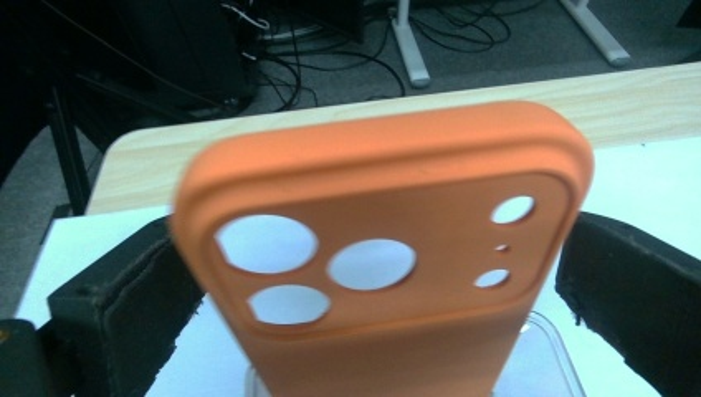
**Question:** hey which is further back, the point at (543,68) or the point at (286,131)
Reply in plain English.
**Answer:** My answer is the point at (543,68).

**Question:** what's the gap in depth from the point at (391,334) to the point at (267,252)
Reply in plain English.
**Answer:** My estimate is 136 mm.

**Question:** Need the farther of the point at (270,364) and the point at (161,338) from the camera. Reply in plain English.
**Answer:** The point at (270,364) lies farther out.

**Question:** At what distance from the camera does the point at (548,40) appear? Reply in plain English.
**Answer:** It's about 1426 mm away.

